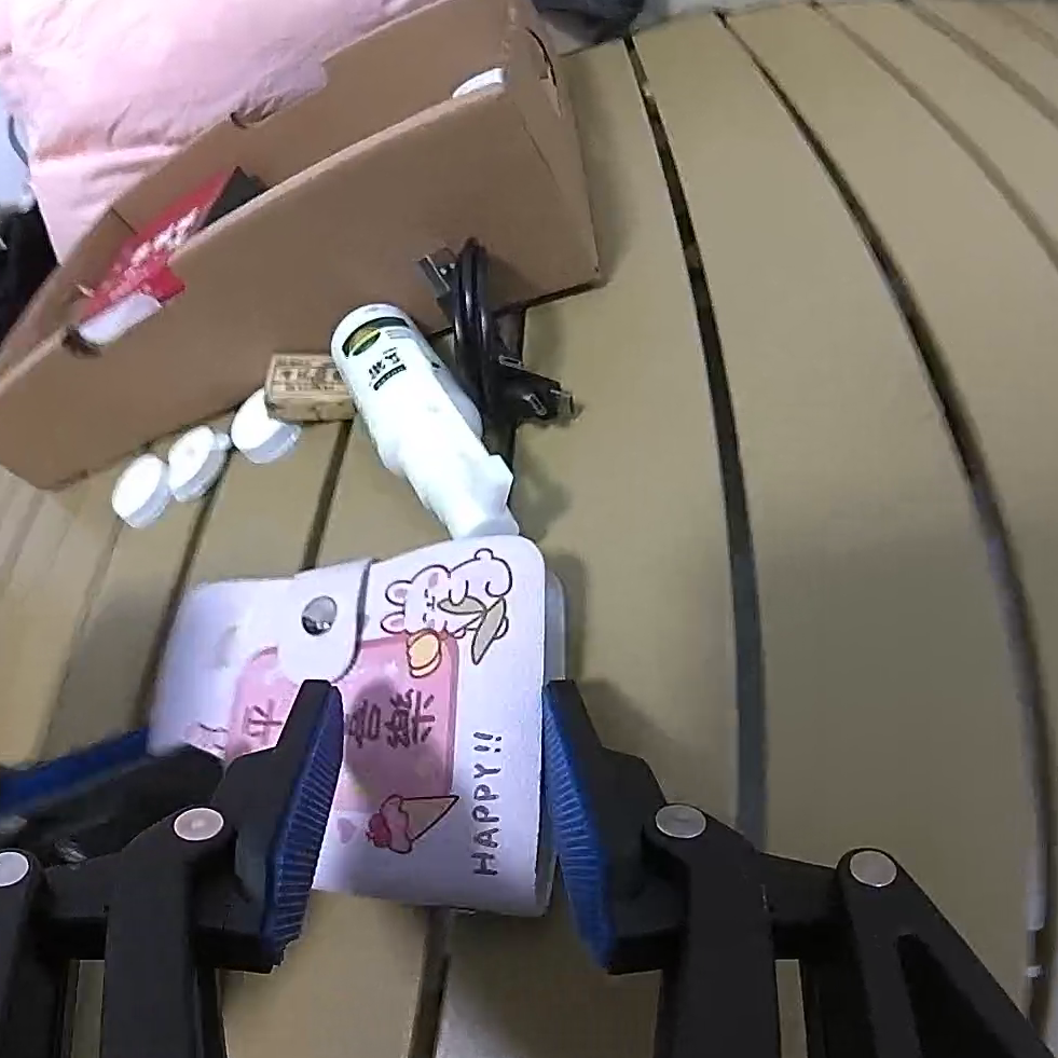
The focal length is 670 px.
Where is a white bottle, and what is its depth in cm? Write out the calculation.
Pixel: (423, 425)
Edges: (377, 452), (472, 402)
Size in the image = sqrt((472 - 377)^2 + (452 - 402)^2) = 107 px
True size: about 2.7 cm
Depth = focal length * true size / size in the image = 670 * 2.7 / 107 = 16.9 cm
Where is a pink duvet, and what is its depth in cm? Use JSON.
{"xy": [153, 16], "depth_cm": 30.9}
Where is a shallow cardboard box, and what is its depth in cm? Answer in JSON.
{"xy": [381, 167], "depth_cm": 16.2}
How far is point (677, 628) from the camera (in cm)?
12.8
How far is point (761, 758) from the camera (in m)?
0.107
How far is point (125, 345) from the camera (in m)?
0.226
